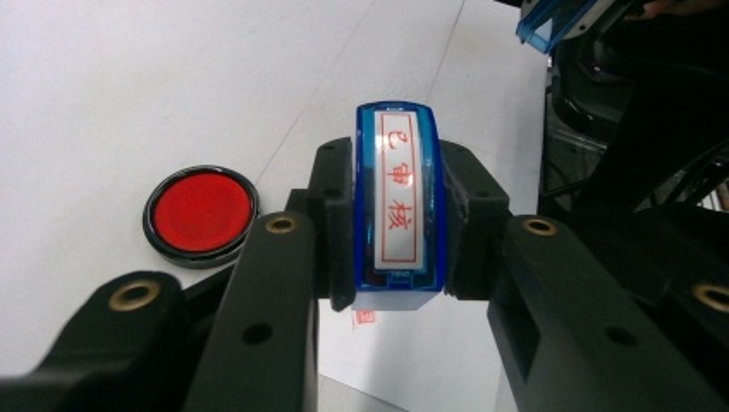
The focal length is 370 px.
Input: Estimate the distance from the camera to the surface at (79, 301). Measure in centimetres. Format: JSON
Output: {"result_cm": 20.3}
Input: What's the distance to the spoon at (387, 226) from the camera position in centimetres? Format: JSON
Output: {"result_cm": null}
Input: Distance of the surface at (693, 59) relative to the surface at (478, 148) in centimetres? Format: JSON
Output: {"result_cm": 14.6}
